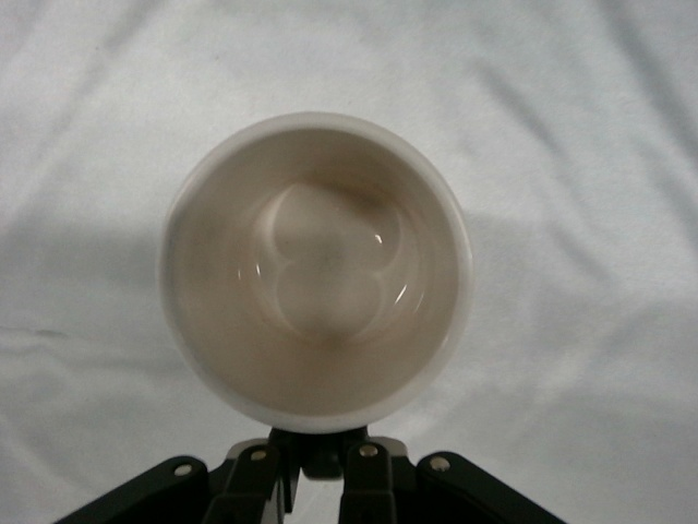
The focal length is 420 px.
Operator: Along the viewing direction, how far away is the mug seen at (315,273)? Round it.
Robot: 20 centimetres
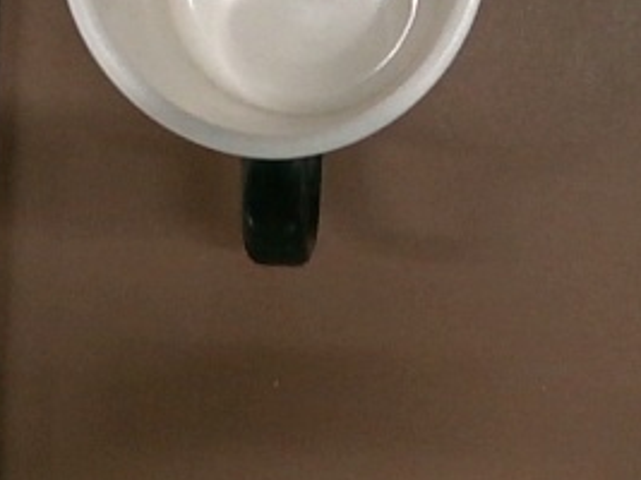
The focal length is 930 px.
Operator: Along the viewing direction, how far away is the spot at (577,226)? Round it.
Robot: 29 centimetres
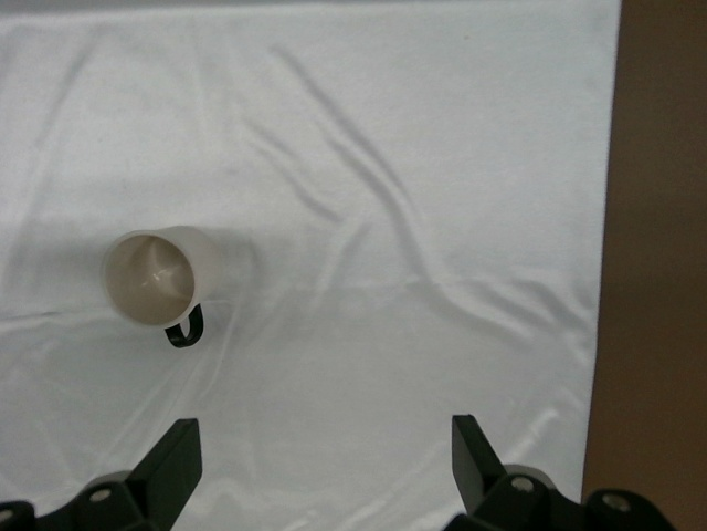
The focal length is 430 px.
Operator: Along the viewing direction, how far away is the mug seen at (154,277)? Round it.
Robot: 48 centimetres
